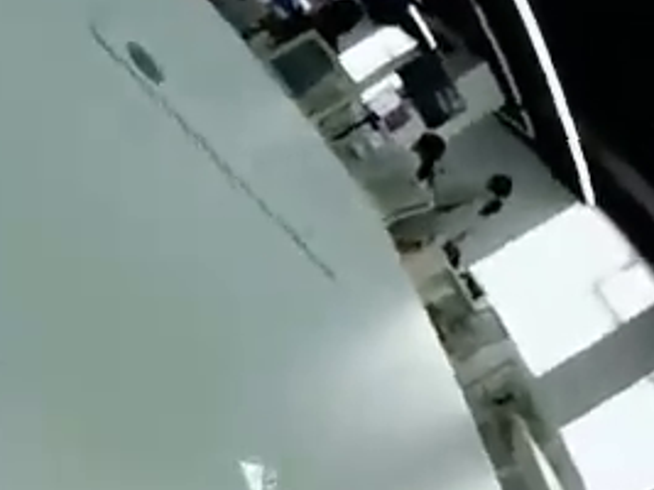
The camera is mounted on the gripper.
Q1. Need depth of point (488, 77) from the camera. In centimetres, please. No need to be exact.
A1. about 637 centimetres

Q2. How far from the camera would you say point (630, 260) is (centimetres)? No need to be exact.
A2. about 484 centimetres

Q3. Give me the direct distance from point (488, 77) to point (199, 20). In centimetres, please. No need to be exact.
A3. about 647 centimetres

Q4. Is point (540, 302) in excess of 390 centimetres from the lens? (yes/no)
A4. yes

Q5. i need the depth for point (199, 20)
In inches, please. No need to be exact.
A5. about 25 inches

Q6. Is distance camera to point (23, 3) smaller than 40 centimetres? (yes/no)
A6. yes

